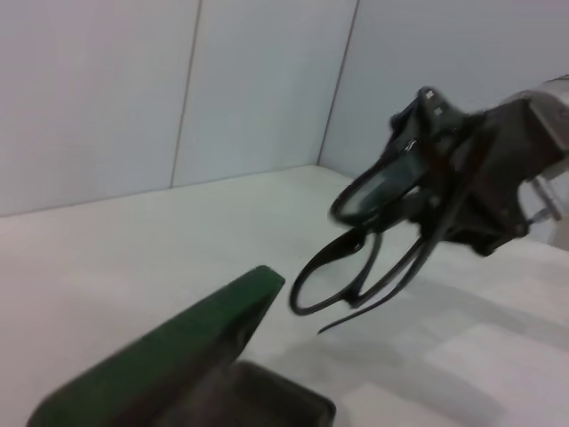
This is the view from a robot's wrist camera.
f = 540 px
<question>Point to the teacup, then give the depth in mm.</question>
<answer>I can't spot any teacup.</answer>
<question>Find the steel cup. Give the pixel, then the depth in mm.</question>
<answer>I don't see the steel cup anywhere in the frame.</answer>
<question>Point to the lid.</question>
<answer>(178,347)</answer>
